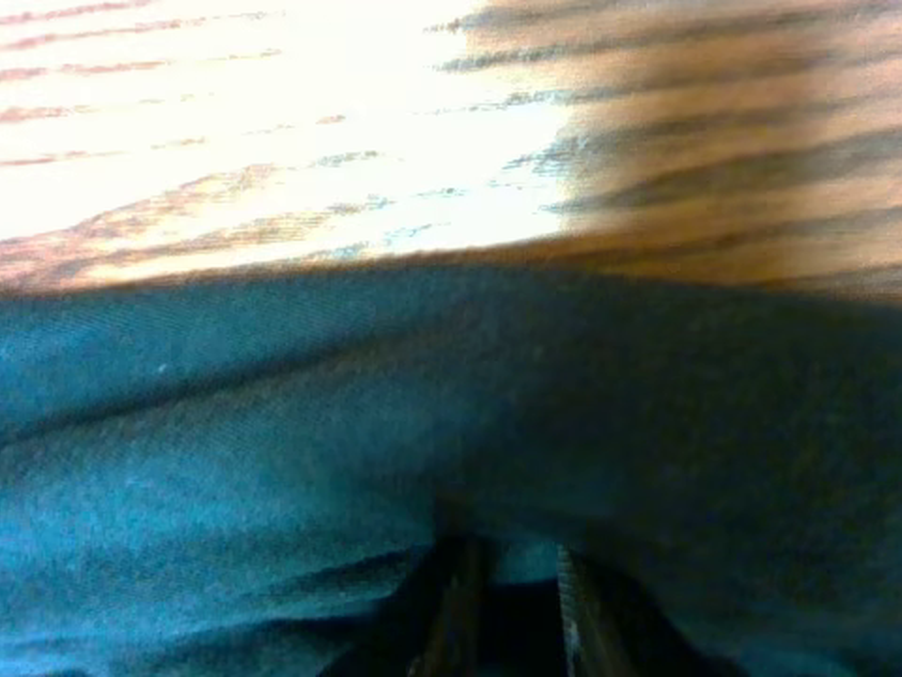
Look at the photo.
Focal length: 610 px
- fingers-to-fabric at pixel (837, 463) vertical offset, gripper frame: up by 2.1 cm
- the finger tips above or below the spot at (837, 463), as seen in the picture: below
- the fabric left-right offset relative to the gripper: right by 4.3 cm
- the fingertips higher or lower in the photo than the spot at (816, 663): higher
